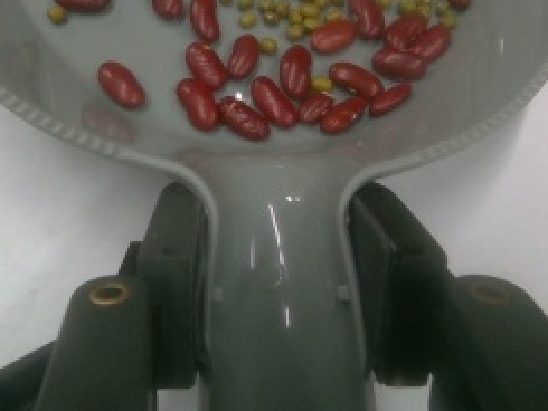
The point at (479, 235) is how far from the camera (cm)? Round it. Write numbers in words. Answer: fourteen centimetres
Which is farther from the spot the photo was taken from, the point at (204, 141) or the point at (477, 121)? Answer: the point at (204, 141)
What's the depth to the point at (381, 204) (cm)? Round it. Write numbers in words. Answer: nine centimetres
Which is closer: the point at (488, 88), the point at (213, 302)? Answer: the point at (213, 302)
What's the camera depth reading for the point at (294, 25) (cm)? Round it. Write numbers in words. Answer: fourteen centimetres
